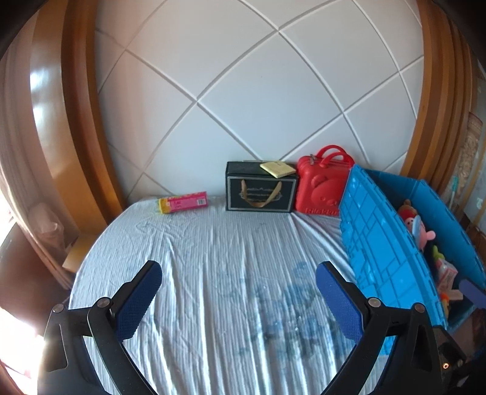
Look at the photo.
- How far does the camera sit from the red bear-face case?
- 26.6 inches.
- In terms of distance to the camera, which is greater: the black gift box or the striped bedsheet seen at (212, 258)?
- The black gift box.
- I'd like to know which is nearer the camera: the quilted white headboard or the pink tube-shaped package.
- The quilted white headboard.
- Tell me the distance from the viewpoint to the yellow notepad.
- 28.1 inches.
